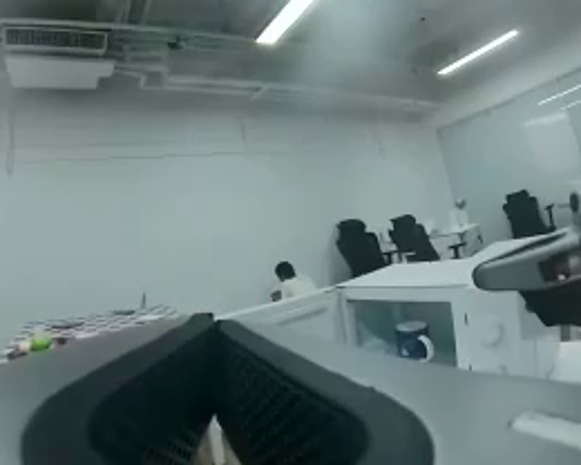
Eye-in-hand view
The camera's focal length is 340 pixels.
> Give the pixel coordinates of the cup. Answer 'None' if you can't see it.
(x=410, y=347)
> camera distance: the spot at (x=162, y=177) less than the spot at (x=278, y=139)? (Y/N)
Y
